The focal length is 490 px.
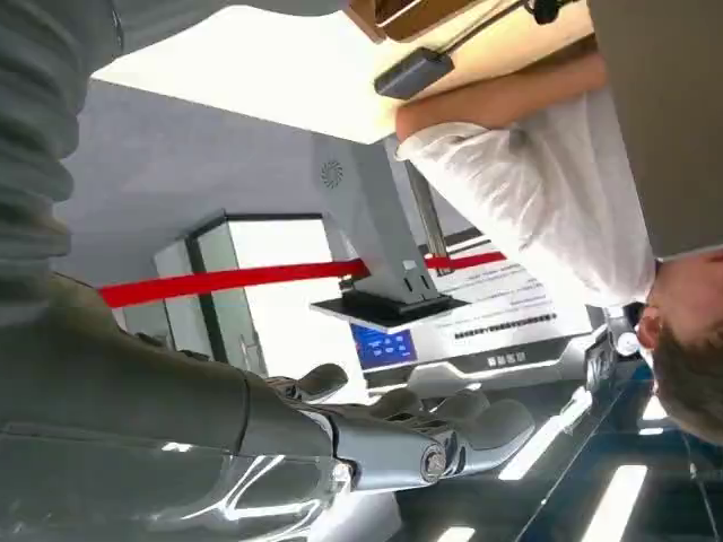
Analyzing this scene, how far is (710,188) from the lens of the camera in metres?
0.263

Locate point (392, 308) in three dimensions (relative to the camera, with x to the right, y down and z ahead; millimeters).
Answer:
(100, 119, 1528)

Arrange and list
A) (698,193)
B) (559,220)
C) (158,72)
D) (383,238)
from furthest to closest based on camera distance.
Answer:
1. (383,238)
2. (559,220)
3. (158,72)
4. (698,193)

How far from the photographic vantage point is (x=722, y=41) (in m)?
0.273

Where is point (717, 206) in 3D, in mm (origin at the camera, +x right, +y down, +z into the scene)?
(201, -37, 258)

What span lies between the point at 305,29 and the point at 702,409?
56.1cm

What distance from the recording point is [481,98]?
0.585 metres

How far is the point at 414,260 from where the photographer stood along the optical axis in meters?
1.639

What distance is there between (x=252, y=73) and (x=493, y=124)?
299 millimetres

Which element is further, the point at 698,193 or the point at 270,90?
the point at 270,90

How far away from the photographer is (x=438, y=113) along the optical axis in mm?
585

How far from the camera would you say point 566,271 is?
589 millimetres

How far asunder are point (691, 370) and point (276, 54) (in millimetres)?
548

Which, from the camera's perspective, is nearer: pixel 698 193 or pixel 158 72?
pixel 698 193

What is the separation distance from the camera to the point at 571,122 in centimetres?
61.1

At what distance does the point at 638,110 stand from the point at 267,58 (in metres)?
0.303

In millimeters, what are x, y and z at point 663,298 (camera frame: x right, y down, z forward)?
(369, 34, 566)

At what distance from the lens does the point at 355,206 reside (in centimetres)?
165.5

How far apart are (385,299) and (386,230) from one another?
228mm

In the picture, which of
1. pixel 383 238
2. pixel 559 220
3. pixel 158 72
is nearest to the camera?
pixel 158 72

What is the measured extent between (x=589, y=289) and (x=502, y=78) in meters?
0.284

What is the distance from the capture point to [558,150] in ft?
1.963

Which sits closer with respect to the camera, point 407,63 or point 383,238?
point 407,63
